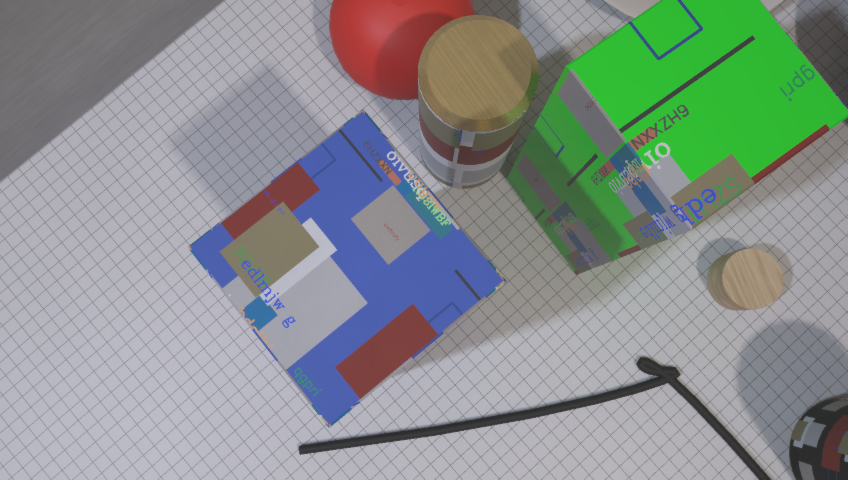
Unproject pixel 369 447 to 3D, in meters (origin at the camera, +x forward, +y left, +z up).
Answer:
(0.426, 0.032, -0.121)

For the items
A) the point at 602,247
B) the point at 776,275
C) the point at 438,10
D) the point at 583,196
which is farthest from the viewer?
the point at 776,275

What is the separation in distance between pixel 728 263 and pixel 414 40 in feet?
0.709

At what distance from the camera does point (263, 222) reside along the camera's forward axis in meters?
0.233

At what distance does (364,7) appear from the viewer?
0.383 m

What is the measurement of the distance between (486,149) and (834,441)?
0.238 metres

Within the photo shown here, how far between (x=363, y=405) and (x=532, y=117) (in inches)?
7.95

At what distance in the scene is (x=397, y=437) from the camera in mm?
421

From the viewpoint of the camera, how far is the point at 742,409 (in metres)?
0.428

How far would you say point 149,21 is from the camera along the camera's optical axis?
1430 millimetres

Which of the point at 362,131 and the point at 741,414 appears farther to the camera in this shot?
the point at 741,414

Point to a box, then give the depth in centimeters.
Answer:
(346, 267), 23.1 centimeters

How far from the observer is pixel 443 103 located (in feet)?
1.029

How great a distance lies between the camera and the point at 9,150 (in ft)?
4.585

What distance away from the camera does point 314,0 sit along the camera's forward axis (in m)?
0.461

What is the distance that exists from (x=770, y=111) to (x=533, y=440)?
0.797 ft

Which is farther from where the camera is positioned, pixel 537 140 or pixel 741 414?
pixel 741 414

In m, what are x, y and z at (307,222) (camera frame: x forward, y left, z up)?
(0.233, 0.037, 0.006)
